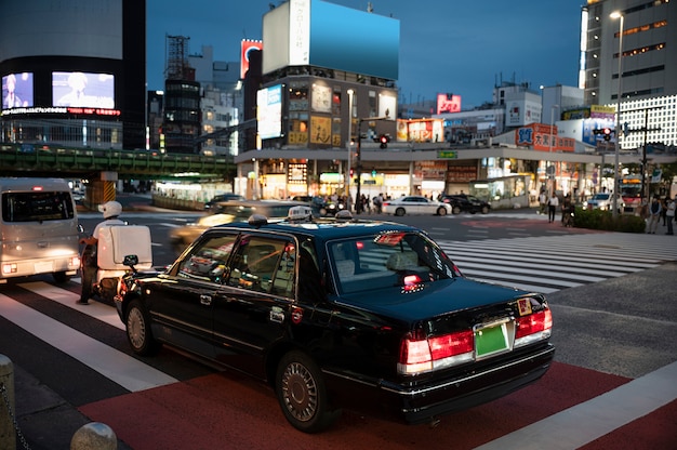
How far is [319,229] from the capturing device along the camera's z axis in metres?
4.98

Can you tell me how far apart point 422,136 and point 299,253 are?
2833 inches

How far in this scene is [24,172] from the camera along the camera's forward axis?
68.2m

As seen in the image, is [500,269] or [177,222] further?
[177,222]

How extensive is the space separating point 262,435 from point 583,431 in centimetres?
251

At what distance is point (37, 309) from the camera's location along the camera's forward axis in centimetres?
918

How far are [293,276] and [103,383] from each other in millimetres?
2460

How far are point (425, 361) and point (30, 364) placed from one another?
463cm

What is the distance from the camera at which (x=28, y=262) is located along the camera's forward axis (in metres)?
10.7

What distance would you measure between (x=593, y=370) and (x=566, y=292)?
4.96 m

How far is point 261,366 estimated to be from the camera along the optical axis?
15.8 ft

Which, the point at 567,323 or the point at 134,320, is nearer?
the point at 134,320

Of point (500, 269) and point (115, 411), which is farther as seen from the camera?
point (500, 269)

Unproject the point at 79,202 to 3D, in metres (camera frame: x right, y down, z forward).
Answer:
(-33.99, -2.91, 77.31)

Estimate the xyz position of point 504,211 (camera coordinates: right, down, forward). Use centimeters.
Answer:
(1414, -115, 5019)

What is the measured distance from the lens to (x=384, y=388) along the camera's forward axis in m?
3.89

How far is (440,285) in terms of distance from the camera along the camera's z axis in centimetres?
491

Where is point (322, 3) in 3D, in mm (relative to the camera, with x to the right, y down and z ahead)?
(-2114, -29820, 79438)

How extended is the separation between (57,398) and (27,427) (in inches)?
25.1

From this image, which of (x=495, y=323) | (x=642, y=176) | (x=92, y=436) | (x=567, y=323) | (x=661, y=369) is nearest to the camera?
(x=92, y=436)

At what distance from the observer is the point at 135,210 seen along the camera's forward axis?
54.2 m

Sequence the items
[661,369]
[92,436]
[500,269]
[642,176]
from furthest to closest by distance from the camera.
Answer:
[642,176] > [500,269] > [661,369] > [92,436]

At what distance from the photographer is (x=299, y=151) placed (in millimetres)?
65562
